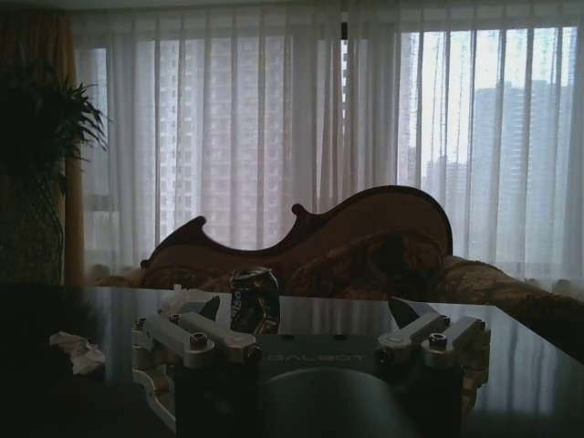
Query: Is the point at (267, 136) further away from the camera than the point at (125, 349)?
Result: yes
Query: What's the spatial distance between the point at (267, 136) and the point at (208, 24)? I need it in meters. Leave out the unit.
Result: 0.90
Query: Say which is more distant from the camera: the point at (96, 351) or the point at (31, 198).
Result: point at (31, 198)
